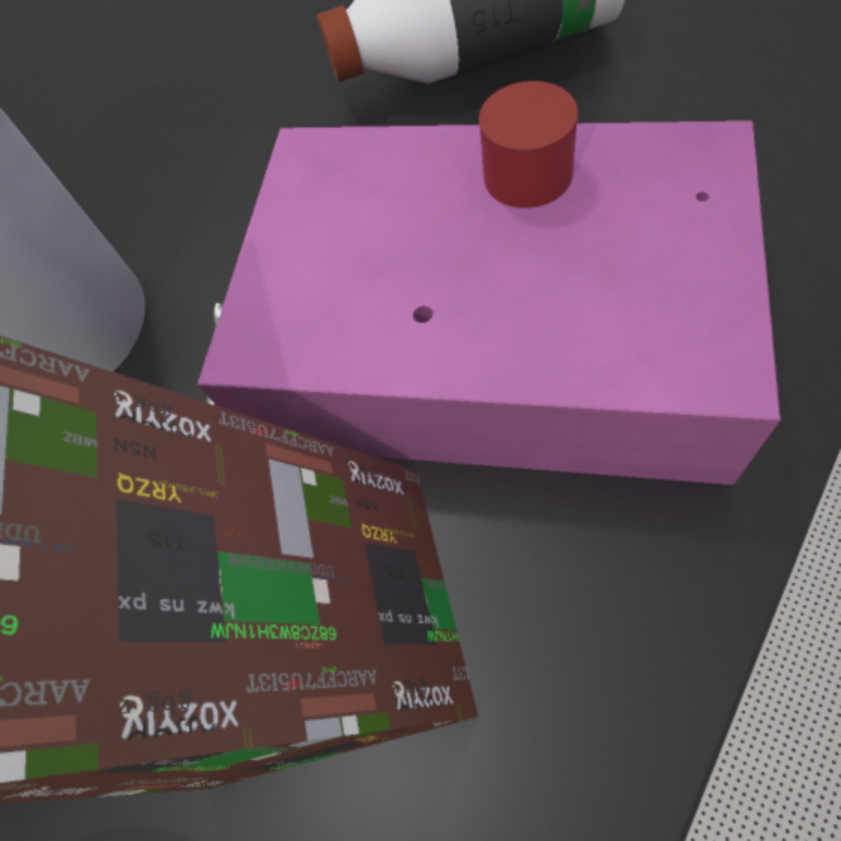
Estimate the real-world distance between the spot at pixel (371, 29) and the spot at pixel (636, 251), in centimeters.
17.9 cm
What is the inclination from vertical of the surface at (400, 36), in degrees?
18°
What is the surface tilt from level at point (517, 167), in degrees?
90°
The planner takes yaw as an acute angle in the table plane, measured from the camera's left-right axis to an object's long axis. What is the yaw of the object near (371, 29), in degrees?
17°
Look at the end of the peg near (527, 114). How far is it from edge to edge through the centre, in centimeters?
3.2 cm
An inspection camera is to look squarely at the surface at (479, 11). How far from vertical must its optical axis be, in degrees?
67°
